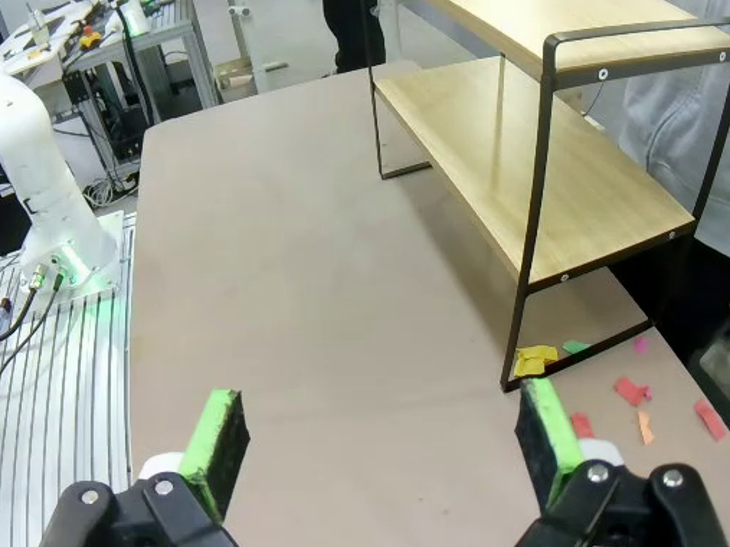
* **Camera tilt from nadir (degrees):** 44°
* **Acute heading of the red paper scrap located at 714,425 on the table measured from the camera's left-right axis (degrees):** 71°
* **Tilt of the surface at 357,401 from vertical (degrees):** 90°
